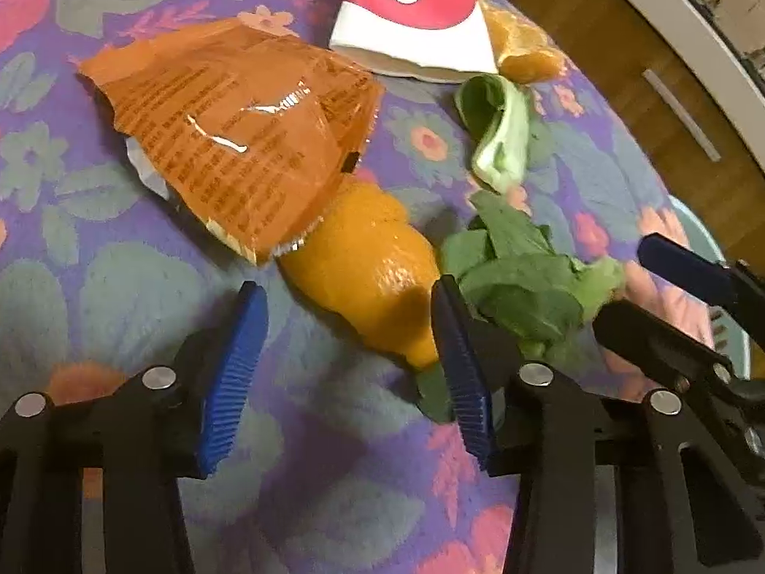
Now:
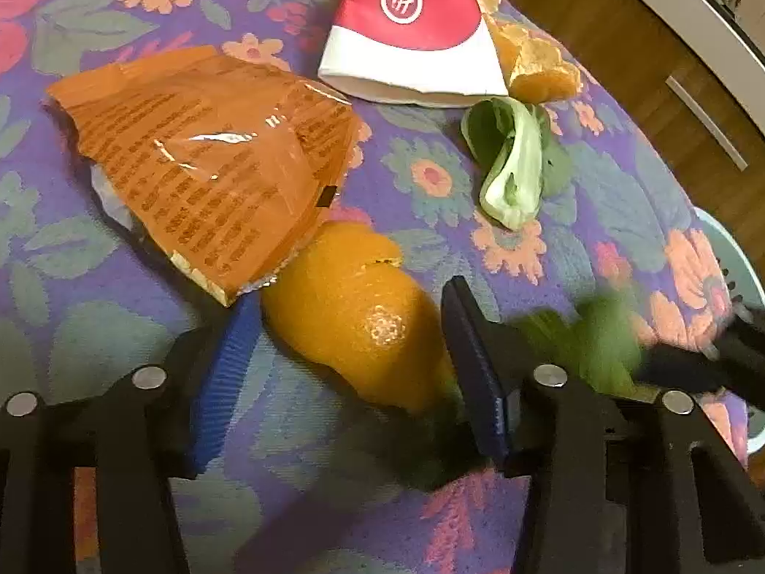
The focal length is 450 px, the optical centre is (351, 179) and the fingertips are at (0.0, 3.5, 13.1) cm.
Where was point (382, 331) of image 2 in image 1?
[388, 282]
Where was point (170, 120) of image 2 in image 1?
[202, 94]
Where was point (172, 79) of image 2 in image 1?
[199, 52]
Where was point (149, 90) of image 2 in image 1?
[179, 64]
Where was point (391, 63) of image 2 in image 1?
[395, 38]
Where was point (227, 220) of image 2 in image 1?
[257, 188]
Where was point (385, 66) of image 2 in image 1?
[389, 41]
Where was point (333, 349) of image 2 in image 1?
[344, 297]
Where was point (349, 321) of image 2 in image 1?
[359, 272]
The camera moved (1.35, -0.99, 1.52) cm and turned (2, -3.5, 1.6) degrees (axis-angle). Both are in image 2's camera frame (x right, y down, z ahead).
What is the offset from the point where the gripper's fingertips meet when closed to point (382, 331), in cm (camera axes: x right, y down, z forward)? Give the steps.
Match in image 1: (388, 282)
Lens distortion: too large to triangulate
Depth by eye ≈ 11.3 cm
Right of the camera ≈ 0.8 cm
Down from the camera ≈ 4.0 cm
Offset = (right, down, depth) - fingertips = (0.8, 4.0, 11.3) - (0.0, 3.5, 13.1) = (0.8, 0.5, -1.8) cm
Would closing now pinch that exact spot? yes
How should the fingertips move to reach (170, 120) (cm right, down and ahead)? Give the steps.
Match in image 1: (202, 94)
Lens distortion: small
Corrected for the turn = (202, 94) rotated by (-2, 3.5, -1.6) degrees = (231, 115)
Shift in x = 231 - 170 = 61 px
Pixels from centre = 231 - 351 = -120 px
Depth = (focal length · move right - pixels from centre · move ahead) / shift = (450 · 1.35 - (-120) · 1.52) / 61 = (607.5 - (-182.4)) / 61 = 789.9 / 61 = 12.9 cm
Right of the camera ≈ -5.6 cm
Down from the camera ≈ -1.8 cm
Offset = (right, down, depth) - fingertips = (-5.6, -1.8, 12.9) - (0.0, 3.5, 13.1) = (-5.6, -5.3, -0.2) cm
Would closing now pinch that exact spot? no
